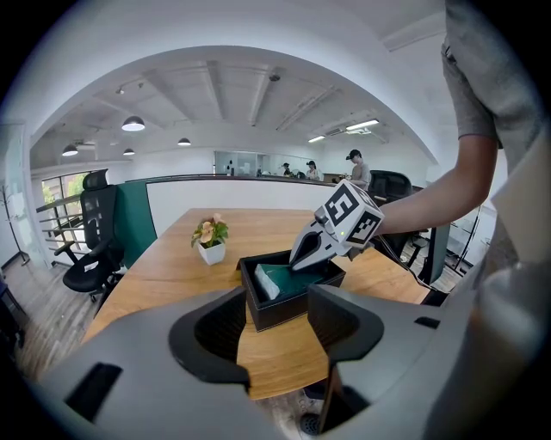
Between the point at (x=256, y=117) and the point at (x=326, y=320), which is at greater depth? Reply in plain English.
It's the point at (x=256, y=117).
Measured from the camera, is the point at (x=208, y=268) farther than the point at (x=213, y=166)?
No.
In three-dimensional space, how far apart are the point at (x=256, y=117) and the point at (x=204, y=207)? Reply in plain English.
The distance is about 5317 mm.
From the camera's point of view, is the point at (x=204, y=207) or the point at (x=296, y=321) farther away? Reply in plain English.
Farther: the point at (x=204, y=207)
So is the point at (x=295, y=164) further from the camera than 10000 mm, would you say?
No.
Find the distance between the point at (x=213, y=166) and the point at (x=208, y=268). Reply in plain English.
Somewhere around 5769 mm.
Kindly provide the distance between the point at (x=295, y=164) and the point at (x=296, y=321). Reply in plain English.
I get 6263 mm.
